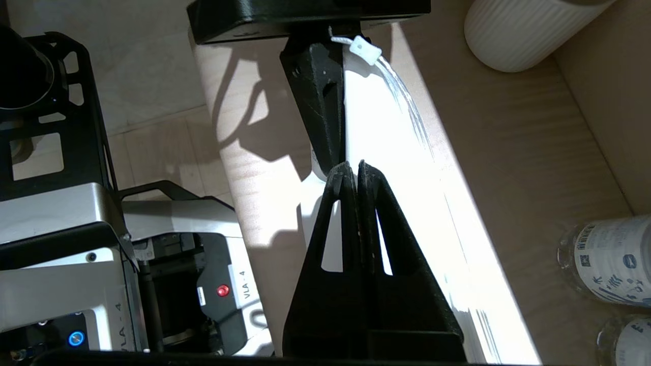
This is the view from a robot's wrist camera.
Pixel (549,92) — depth? Give it in millimeters. No need to be exact. Format: JSON
Answer: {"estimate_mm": 341}
What's the depth to pixel (183,68)? Give it in millimeters. No need to be exact. Format: JSON
Answer: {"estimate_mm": 1303}
Using depth, how far is pixel (213,336) from pixel (498,117)? Give it in millimeters. No need to be exact. Format: JSON
Answer: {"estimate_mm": 788}
In this photo, does pixel (230,313) lie less than 330 mm from the point the shot was taken from? Format: JSON
Answer: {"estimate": false}
Calculate the distance from pixel (110,278) to pixel (183,68). Give it in millimeters. No need to be exact. Format: JSON
Answer: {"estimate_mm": 1120}
